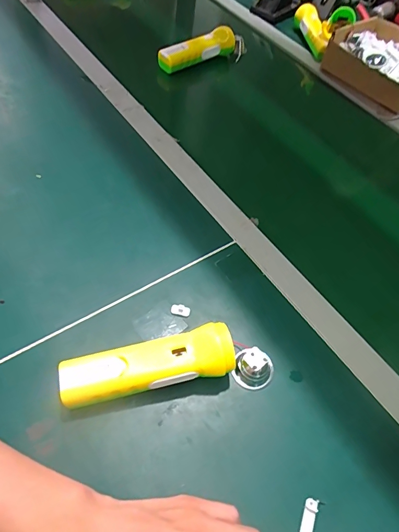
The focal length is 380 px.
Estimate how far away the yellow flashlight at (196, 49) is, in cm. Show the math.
Edges: (159, 66), (235, 36)
True size ≈ 16.4 cm
Size in pixels = √((235 − 159)² + (66 − 36)²) = 82 px
Depth = focal length × true size / size in pixels = 380 × 16.4 / 82 = 76.0 cm
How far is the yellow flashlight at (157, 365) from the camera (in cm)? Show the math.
Edges: (59, 383), (234, 346)
True size ≈ 17.4 cm
Size in pixels = √((234 − 59)² + (383 − 346)²) = 179 px
Depth = focal length × true size / size in pixels = 380 × 17.4 / 179 = 36.9 cm
